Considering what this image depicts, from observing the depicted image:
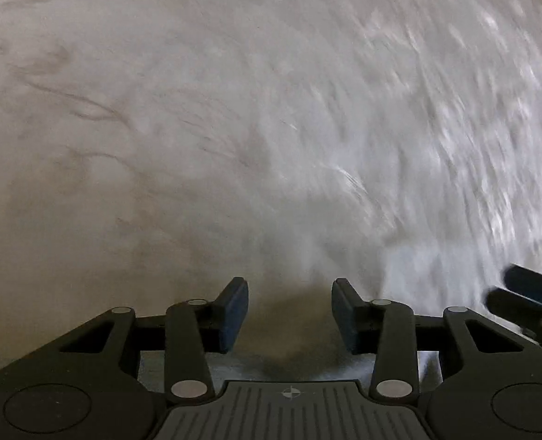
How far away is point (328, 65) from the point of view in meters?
0.245

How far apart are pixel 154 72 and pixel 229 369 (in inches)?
7.31

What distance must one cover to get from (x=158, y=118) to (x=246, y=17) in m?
0.117

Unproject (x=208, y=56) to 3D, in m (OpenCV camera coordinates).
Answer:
(-0.044, -0.113, 0.219)

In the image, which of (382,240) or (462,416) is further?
(382,240)

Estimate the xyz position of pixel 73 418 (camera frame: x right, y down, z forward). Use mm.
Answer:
(-37, 37, 49)

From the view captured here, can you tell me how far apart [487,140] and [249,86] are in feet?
0.722

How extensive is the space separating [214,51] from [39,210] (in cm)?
15.4

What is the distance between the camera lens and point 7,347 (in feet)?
0.449

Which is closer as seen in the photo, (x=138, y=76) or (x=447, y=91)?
(x=138, y=76)

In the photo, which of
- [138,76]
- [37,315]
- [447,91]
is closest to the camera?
[37,315]

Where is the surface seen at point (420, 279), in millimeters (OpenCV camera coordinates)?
(96, 39, 208)

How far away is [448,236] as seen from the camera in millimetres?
224

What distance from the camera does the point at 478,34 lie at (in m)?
0.334

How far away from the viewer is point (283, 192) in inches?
8.03

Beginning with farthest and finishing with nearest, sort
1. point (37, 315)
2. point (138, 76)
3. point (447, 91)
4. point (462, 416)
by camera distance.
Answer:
point (447, 91)
point (138, 76)
point (37, 315)
point (462, 416)

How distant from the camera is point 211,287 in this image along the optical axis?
178 millimetres

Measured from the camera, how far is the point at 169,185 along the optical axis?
0.614 feet

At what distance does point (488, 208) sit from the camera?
243mm

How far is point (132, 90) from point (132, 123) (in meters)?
0.026

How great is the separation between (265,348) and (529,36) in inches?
23.49

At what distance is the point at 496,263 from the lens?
227 mm
